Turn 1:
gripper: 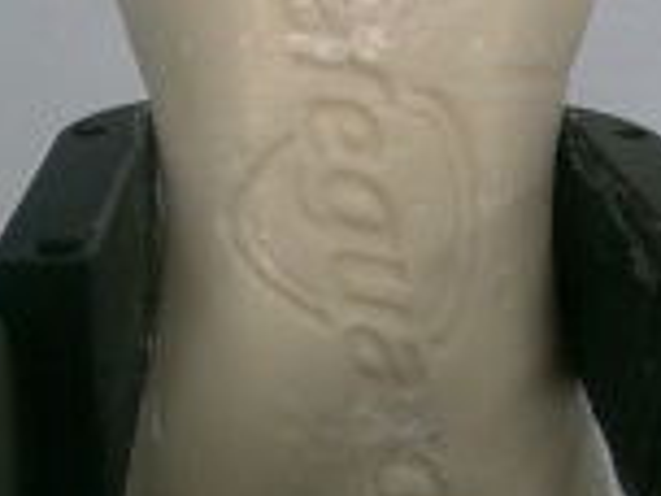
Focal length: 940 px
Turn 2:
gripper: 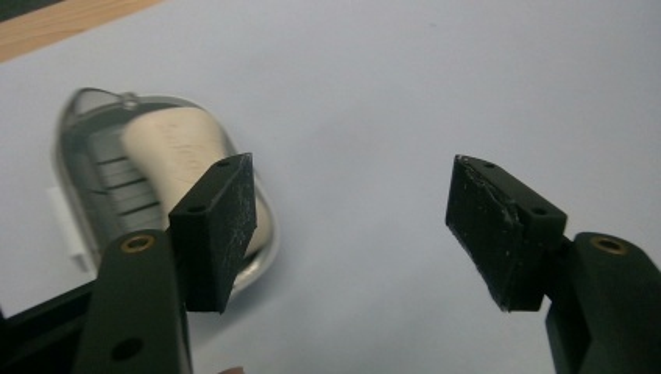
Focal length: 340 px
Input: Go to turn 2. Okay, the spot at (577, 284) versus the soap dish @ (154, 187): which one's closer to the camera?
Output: The spot at (577, 284).
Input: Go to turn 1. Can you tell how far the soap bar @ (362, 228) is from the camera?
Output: 9.3 cm.
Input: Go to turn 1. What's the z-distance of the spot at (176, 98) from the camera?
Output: 9.5 cm.
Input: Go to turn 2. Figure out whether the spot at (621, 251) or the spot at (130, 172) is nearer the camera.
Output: The spot at (621, 251).
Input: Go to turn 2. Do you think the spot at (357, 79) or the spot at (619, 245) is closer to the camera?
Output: The spot at (619, 245).
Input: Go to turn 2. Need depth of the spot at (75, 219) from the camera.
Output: 18.2 cm.
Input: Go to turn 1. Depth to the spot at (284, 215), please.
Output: 9.2 cm.
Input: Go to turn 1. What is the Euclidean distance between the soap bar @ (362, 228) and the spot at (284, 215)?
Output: 0.8 cm.
